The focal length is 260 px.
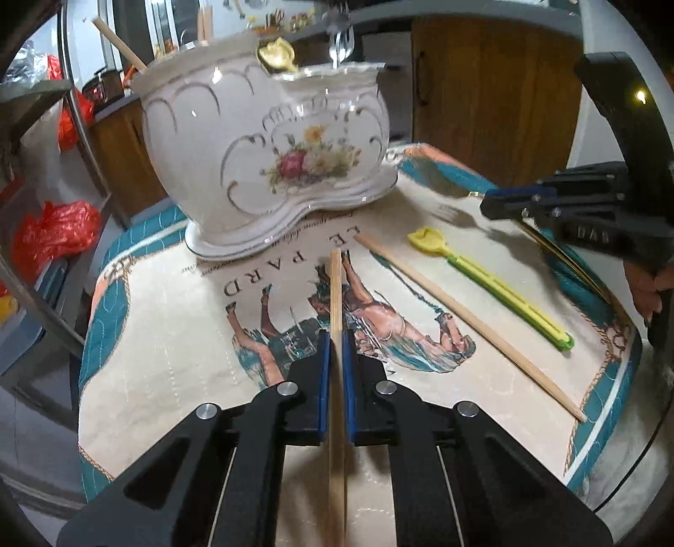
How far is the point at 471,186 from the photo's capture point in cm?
22.9

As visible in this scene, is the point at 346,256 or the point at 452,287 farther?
the point at 346,256

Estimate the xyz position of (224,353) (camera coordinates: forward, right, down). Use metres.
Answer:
(0.136, -0.063, 0.045)

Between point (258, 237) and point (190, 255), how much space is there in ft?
0.253

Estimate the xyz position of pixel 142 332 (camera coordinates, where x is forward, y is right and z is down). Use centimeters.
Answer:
(14.8, -13.9, 4.1)

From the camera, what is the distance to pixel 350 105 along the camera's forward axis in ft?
0.448

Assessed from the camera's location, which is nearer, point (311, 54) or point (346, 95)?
point (346, 95)

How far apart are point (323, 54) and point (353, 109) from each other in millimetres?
917

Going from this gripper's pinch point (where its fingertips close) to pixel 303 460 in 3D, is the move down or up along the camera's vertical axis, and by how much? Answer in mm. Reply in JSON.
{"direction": "down", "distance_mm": 48}

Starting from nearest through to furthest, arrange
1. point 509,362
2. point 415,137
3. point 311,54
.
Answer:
point 509,362 → point 415,137 → point 311,54

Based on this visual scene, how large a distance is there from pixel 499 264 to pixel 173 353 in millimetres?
227

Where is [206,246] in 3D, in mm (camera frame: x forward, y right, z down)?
(169, -91, -21)

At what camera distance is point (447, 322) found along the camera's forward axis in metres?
0.135

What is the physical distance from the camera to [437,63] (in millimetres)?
398

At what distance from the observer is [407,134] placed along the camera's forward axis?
62.0 centimetres

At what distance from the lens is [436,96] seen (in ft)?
1.513

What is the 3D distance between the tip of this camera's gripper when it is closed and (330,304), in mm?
23

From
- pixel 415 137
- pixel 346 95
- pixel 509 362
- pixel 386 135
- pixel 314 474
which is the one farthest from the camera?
pixel 415 137

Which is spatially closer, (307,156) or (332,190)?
(307,156)

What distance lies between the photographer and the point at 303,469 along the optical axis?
91 millimetres

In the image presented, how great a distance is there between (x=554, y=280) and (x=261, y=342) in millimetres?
208

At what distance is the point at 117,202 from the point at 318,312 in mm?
845

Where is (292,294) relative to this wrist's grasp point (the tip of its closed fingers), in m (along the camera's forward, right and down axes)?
(0.029, -0.026, -0.023)

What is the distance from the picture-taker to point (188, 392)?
118 millimetres

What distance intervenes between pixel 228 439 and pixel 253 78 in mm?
163

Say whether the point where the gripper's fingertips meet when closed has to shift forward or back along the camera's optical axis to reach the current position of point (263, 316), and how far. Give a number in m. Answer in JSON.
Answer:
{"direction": "forward", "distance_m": 0.021}

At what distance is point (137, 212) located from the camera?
1207mm
